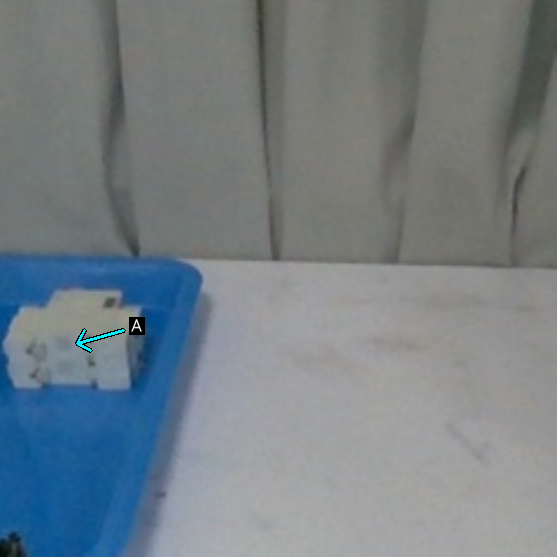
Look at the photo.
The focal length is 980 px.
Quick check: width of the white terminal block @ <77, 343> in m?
The white terminal block @ <77, 343> has a width of 0.083 metres.
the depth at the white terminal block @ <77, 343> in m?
The z-distance from the camera to the white terminal block @ <77, 343> is 0.592 metres.
